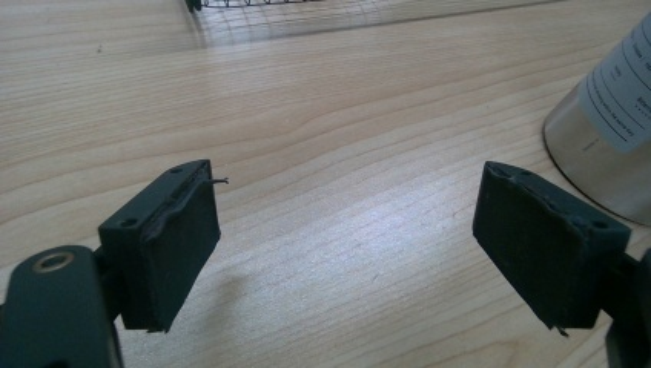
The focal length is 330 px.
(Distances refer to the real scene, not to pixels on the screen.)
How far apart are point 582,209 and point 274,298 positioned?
0.318 feet

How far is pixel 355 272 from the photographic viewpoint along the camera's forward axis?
5.15 inches

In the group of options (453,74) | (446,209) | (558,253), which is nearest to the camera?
(558,253)

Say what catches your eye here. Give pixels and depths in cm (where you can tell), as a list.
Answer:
- basket [254,3]
- cup [607,144]: 15.4 cm

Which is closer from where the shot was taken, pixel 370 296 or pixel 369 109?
pixel 370 296

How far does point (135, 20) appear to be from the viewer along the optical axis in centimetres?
19.8

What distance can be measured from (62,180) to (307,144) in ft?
0.344

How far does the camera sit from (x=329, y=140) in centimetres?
16.6

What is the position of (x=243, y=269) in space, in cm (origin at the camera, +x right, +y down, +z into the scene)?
(-3.1, 3.2, 12.6)

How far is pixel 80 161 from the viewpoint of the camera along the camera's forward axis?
142mm

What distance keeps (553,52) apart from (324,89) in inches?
7.05

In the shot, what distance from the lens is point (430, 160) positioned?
167 millimetres

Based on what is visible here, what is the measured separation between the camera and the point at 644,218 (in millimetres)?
160

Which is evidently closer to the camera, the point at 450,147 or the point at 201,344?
the point at 201,344

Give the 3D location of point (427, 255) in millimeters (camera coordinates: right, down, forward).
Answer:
(42, 30, 139)

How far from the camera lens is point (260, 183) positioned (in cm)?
14.7

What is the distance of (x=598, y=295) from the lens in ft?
0.218

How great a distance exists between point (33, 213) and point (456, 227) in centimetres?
17.2
